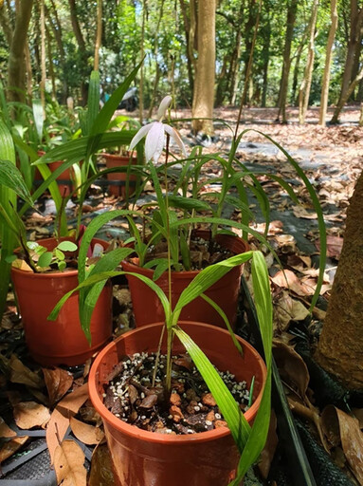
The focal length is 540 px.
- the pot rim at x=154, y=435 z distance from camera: 46 cm.
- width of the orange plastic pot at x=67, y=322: 17 cm.
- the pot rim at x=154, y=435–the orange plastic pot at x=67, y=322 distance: 29 cm.
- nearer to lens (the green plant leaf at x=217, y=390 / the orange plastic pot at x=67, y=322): The green plant leaf.
